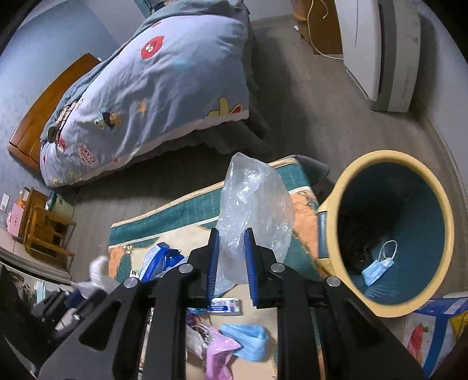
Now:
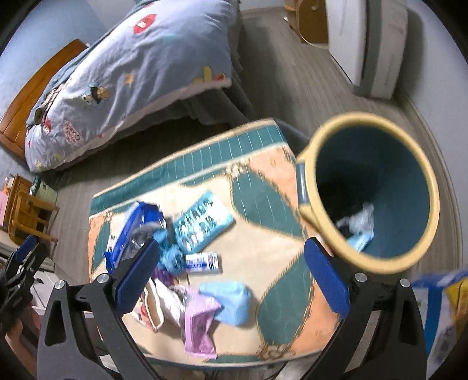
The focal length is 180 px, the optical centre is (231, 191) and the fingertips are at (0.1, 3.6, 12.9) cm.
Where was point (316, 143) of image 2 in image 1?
[339, 189]
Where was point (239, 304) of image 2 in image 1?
[257, 347]
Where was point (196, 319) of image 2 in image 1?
[217, 356]
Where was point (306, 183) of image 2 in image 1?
[326, 235]
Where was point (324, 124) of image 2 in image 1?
[348, 166]
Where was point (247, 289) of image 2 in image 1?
[265, 333]
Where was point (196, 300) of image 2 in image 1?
[217, 340]
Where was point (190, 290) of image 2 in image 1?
[211, 330]
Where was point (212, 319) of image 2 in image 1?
[232, 355]
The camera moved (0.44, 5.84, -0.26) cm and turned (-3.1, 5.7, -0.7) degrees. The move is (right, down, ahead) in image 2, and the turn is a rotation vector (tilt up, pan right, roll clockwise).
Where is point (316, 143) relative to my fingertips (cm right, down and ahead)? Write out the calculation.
Same point in image 1: (339, 189)
Lens distortion: too large to triangulate
Depth ≈ 23.8 cm
Right of the camera ≈ 12.5 cm
Down from the camera ≈ -7.2 cm
From the fingertips = (right, down, depth) - fingertips = (12.5, -7.2, 23.8) - (0.1, 3.6, 12.9) = (12.4, -10.8, 10.9) cm
Between the fingers? no
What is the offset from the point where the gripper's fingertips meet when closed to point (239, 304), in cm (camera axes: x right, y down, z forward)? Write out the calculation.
Same point in image 1: (257, 347)
Lens distortion: too large to triangulate
Depth ≈ 18.3 cm
Right of the camera ≈ 0.9 cm
Down from the camera ≈ 13.4 cm
From the fingertips = (right, down, depth) - fingertips = (0.9, 13.4, 18.3) - (0.1, 3.6, 12.9) = (0.8, 9.8, 5.4) cm
Between the fingers? no
